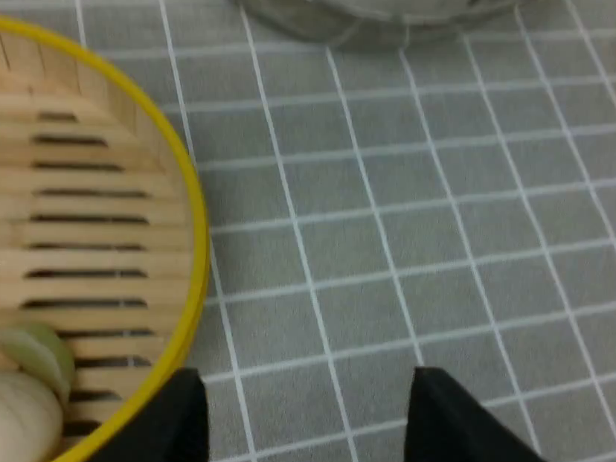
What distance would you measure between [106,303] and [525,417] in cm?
21.6

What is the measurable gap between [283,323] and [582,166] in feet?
0.739

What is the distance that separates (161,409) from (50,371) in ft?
0.620

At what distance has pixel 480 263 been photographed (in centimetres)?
37.9

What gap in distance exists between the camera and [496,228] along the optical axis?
1.288 ft

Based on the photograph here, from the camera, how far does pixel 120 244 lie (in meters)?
0.314

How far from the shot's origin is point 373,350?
13.41 inches

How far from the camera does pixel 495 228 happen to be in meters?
0.392

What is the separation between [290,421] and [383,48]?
0.232 m

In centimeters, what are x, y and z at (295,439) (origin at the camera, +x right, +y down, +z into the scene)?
(-0.6, 9.8, 31.2)

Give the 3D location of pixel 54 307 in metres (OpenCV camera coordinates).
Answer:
(-0.111, 0.034, 0.292)

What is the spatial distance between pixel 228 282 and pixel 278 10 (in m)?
0.148

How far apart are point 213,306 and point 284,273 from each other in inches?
1.65

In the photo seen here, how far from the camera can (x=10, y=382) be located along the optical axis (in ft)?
0.816

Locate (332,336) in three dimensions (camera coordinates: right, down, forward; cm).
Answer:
(1.3, 5.4, 33.9)

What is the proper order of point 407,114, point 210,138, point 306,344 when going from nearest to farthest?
1. point 306,344
2. point 210,138
3. point 407,114

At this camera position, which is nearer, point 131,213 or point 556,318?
point 131,213

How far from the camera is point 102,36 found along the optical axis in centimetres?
39.1

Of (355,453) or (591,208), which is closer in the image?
(355,453)

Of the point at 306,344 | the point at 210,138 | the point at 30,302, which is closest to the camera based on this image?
the point at 30,302

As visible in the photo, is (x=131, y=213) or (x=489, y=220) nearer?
(x=131, y=213)

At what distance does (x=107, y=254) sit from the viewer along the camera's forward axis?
307 mm

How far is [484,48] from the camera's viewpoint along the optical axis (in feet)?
1.497
